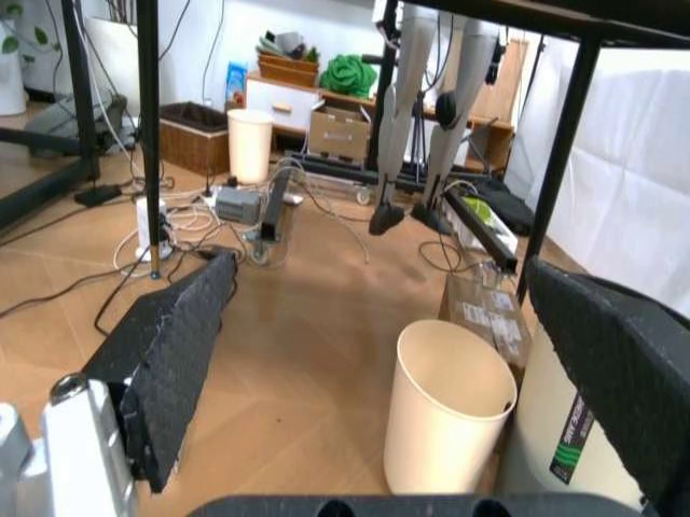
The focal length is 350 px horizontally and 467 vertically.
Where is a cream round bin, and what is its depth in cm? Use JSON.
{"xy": [454, 397], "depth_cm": 76.1}
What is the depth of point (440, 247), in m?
1.741
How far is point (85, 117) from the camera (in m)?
1.541
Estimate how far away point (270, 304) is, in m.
1.161
